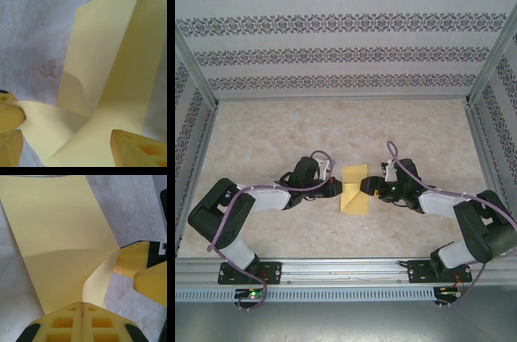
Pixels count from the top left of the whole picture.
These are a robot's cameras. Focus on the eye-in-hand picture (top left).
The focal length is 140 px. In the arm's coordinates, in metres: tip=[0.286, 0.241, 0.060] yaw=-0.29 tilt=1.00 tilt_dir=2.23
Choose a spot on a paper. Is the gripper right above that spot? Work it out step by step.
Paper: pixel (107, 69)
Going straight down, the gripper lands at: (109, 125)
Gap right in the picture ≈ 0.000 m
Gap up in the picture ≈ 0.051 m
Picture right, in the arm's axes = (cos(yaw), sin(yaw)) = (cos(-0.29), sin(-0.29)) = (0.958, -0.286)
Picture up, in the arm's axes = (-sin(yaw), cos(yaw)) = (0.286, 0.958)
Move = gap right × picture right + gap up × picture up = 0.000 × (0.958, -0.286) + 0.051 × (0.286, 0.958) = (0.015, 0.049) m
Goal = tip + move = (0.286, 0.241) + (0.015, 0.049) = (0.301, 0.290) m
Length of the move = √(0.015² + 0.049²) = 0.051 m
Lined up (within 0.02 m)? 0.051 ≥ 0.02, so no
